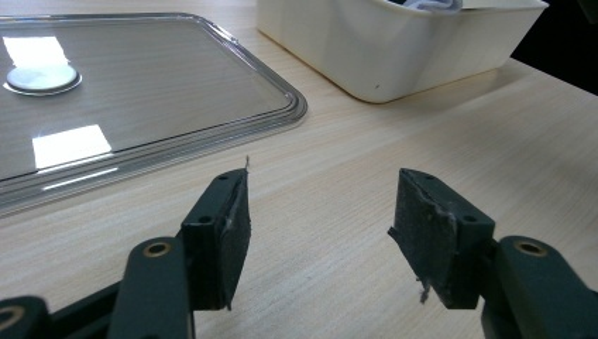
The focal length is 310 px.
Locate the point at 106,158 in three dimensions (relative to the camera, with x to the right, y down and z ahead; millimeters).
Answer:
(-101, -6, 160)

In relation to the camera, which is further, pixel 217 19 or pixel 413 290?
pixel 217 19

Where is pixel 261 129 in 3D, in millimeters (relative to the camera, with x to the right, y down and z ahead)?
(-25, -27, 204)

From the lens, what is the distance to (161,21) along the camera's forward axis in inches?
12.04

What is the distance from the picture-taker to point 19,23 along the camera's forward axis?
245 millimetres

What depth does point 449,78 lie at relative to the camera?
306 mm

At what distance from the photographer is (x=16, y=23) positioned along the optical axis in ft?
0.801

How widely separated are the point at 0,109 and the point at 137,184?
3.86 inches

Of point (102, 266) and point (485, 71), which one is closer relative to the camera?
point (102, 266)

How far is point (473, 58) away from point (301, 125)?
0.214m

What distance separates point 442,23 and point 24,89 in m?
0.281

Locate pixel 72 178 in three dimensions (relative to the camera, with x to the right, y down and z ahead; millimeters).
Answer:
(-109, 4, 146)

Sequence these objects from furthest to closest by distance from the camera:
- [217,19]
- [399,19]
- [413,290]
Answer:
[217,19] > [399,19] > [413,290]

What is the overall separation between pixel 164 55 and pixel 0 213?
0.171 m

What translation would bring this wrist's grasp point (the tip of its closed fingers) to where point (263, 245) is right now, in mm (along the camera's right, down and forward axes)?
(-26, 27, 27)

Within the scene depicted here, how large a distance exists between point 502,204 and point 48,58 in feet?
1.078

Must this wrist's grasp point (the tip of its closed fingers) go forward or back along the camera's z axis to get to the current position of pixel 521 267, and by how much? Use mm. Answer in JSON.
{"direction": "back", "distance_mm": 56}

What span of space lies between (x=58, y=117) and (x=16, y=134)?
2.2 cm

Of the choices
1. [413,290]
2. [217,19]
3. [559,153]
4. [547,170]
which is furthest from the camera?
[217,19]

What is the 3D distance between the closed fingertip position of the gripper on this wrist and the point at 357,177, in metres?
0.079

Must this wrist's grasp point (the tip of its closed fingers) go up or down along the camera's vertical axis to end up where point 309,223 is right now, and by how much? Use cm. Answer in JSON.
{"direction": "down", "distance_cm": 2.0}

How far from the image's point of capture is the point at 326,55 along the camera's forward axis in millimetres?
263

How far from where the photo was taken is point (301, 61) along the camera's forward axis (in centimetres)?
29.9

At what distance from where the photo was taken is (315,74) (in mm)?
284

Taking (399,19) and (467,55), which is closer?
(399,19)

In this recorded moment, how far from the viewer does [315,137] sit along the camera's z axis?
0.690ft

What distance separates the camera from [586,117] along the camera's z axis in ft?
1.085
